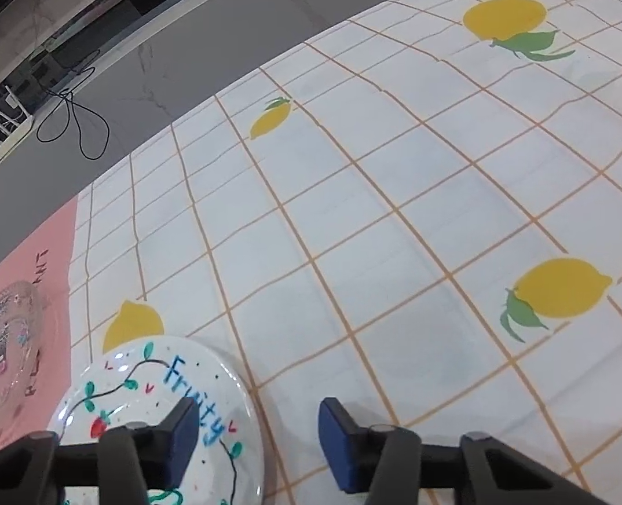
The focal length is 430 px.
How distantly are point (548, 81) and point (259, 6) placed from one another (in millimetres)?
1124

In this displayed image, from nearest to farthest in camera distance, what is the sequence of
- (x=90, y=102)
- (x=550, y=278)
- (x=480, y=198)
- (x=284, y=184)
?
1. (x=550, y=278)
2. (x=480, y=198)
3. (x=284, y=184)
4. (x=90, y=102)

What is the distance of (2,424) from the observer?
0.726 ft

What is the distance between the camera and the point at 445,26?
28.1cm

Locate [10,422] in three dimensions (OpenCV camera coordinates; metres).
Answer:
(-0.197, 0.108, 0.220)

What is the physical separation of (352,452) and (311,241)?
128 millimetres

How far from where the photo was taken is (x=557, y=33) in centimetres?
23.1

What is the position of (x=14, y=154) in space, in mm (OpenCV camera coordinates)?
(-893, -332, 1085)

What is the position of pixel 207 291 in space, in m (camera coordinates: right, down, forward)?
(-0.052, 0.019, 0.215)

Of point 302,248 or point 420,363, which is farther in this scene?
point 302,248

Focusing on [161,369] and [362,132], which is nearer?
[161,369]

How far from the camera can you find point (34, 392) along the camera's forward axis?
227 mm

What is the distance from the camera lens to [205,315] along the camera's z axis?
0.675ft

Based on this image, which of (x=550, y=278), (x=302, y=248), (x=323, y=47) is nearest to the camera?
(x=550, y=278)

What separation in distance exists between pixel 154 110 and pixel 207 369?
121.1 centimetres

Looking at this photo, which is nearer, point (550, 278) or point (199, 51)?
point (550, 278)

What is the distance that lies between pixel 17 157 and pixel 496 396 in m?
1.404

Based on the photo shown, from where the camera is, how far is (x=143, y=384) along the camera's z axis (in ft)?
0.608

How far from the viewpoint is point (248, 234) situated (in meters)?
0.227

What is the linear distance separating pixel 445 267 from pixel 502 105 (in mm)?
109

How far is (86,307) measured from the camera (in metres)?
0.254

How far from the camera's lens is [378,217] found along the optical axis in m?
0.199

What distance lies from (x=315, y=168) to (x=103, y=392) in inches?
6.45
